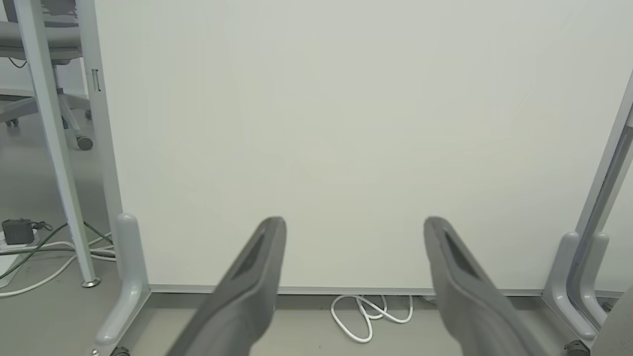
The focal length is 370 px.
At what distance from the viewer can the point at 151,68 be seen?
0.679 metres

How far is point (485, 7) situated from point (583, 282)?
2.259ft

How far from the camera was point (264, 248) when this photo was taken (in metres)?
0.097

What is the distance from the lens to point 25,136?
7.341 feet

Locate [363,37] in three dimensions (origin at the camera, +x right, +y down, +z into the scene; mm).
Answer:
(84, -244, 648)

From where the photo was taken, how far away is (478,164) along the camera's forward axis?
2.364ft

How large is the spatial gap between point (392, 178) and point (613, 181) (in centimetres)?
50.0

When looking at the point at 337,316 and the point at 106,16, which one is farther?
the point at 337,316

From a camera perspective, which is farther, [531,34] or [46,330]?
[46,330]

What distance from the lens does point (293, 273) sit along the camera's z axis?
2.675 ft

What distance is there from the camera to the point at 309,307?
0.881 meters

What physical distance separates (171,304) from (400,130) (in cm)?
66.7

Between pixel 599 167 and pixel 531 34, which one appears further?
pixel 599 167

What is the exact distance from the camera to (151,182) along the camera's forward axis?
0.752 m

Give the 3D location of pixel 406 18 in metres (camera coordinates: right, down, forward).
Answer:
(0.156, -0.277, 0.634)

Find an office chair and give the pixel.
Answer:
[14,42]

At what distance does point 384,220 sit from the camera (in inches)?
30.29

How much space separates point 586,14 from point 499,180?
0.343 metres
